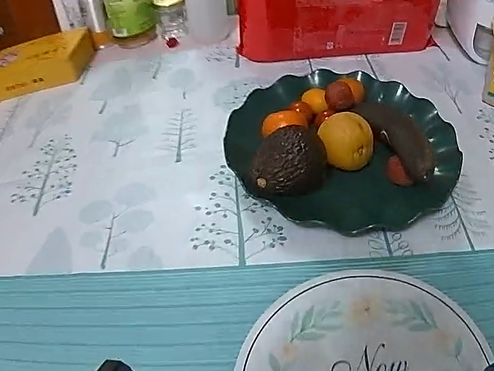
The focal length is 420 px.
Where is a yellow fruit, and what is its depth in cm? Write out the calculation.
Pixel: (344, 135)
Endpoints: (337, 112), (358, 169)
Apparent size = sqrt((358 - 337)**2 + (169 - 112)**2) = 61 px
True size ~ 5.7 cm
Distance from the camera = focal length * true size / apparent size = 420 * 5.7 / 61 = 39.2 cm
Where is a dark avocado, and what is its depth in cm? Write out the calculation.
Pixel: (287, 162)
Endpoints: (252, 161), (326, 161)
Apparent size = 326 - 252 = 74 px
True size ~ 6.4 cm
Distance from the camera = focal length * true size / apparent size = 420 * 6.4 / 74 = 36.3 cm
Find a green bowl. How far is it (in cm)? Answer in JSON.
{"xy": [356, 202], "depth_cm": 38.8}
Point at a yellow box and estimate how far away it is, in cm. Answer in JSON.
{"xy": [49, 61], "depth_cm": 49.0}
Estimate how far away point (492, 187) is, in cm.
41.2
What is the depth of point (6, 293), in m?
0.327
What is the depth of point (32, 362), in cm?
29.2
